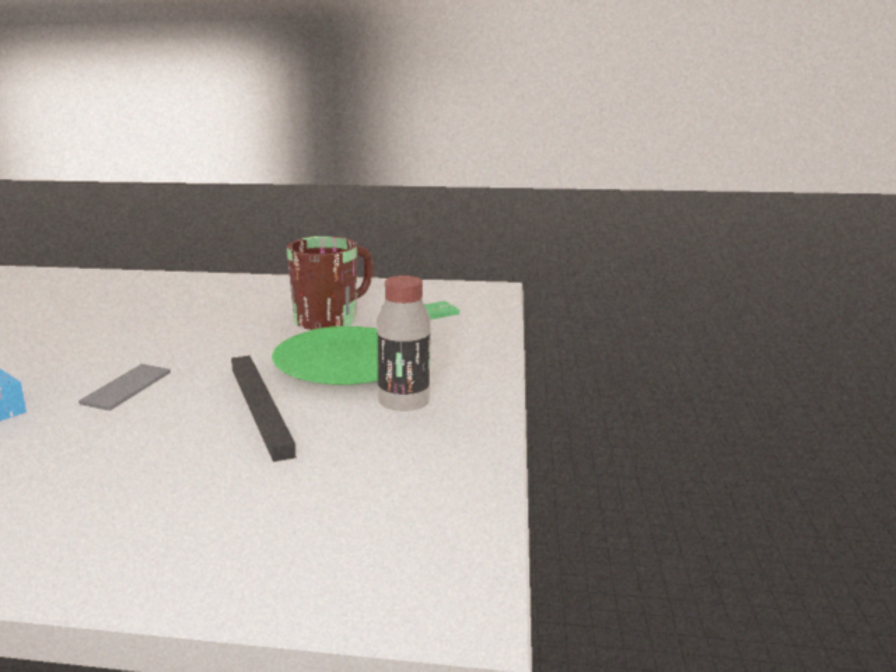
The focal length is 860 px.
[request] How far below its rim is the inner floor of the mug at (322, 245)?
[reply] 3.0 inches
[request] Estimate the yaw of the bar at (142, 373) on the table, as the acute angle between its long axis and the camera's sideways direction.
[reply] 71 degrees
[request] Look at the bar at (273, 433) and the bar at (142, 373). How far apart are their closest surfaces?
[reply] 2.2 inches
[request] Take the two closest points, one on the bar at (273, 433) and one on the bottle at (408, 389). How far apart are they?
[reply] 3.4 inches
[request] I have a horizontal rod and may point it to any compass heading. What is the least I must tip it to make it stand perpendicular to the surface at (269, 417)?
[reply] 89 degrees
